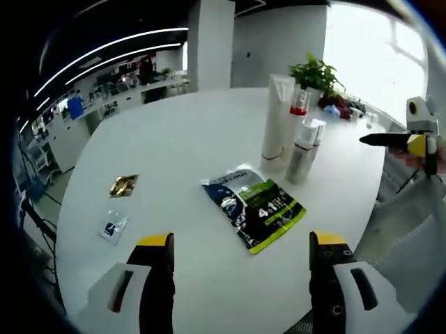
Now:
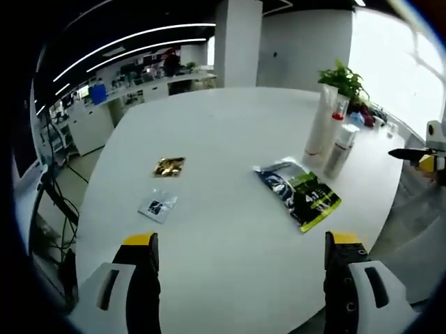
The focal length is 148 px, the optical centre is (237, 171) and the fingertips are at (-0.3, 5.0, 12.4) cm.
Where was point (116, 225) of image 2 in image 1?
[81, 247]
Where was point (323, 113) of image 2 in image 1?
[277, 109]
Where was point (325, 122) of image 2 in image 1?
[282, 120]
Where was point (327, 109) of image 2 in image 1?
[281, 104]
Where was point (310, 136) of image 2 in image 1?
[265, 137]
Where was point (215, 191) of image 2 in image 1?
[162, 210]
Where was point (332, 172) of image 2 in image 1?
[295, 177]
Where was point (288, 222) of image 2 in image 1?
[236, 243]
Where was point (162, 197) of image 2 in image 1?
[115, 218]
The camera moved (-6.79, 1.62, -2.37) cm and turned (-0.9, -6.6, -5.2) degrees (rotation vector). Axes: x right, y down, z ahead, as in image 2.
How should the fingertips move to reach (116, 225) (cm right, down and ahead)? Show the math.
Match in image 1: (81, 247)
Lens distortion: too large to triangulate
Depth by eye ~ 18.0 cm
Right of the camera ~ -21.1 cm
Down from the camera ~ 9.4 cm
Offset = (right, down, depth) - fingertips = (-21.1, 9.4, 18.0) - (-0.3, 5.0, 12.4) = (-20.8, 4.4, 5.6) cm
Between the fingers? no
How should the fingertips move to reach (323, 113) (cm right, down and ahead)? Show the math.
Match in image 1: (277, 109)
Lens distortion: too large to triangulate
Depth by eye ~ 23.1 cm
Right of the camera ~ 16.4 cm
Down from the camera ~ -11.0 cm
Offset = (right, down, depth) - fingertips = (16.4, -11.0, 23.1) - (-0.3, 5.0, 12.4) = (16.7, -16.0, 10.7) cm
Between the fingers? no
